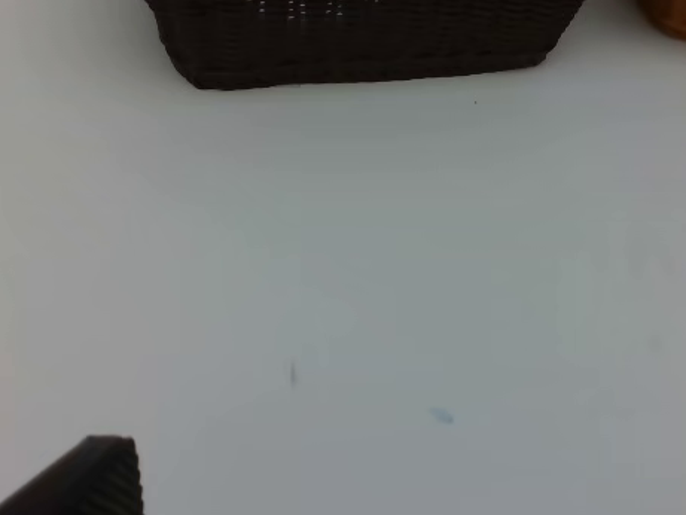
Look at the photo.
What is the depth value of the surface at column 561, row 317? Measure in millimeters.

I'd say 464 mm.

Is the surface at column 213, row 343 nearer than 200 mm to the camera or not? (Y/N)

N

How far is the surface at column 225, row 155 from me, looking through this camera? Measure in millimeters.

About 510 mm.

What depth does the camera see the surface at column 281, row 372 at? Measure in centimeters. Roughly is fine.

The depth is 43 cm.

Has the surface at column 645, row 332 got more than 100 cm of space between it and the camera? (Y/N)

N

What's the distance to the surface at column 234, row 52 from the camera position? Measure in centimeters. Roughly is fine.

Roughly 51 cm from the viewpoint.

